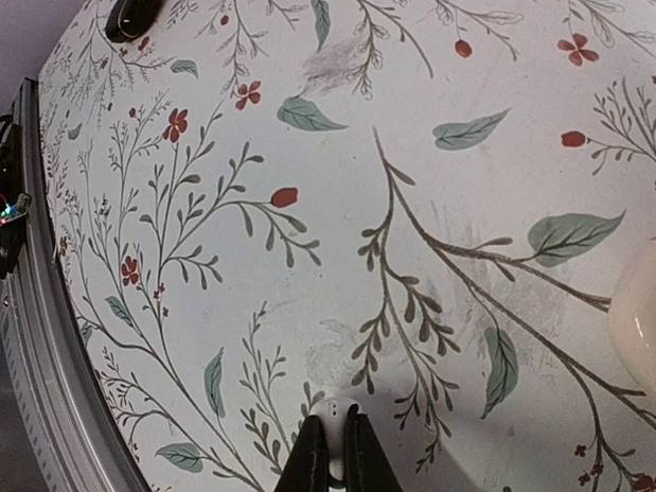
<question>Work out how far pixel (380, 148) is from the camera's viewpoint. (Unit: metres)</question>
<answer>0.117 metres.</answer>
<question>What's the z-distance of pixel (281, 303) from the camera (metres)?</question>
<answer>0.124 metres.</answer>
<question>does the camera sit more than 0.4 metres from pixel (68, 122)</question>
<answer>No.</answer>
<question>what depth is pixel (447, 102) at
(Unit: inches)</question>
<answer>4.3 inches.</answer>
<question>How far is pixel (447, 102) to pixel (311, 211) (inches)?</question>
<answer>2.3 inches.</answer>
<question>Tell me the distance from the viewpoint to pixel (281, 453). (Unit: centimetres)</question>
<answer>11.6 centimetres.</answer>
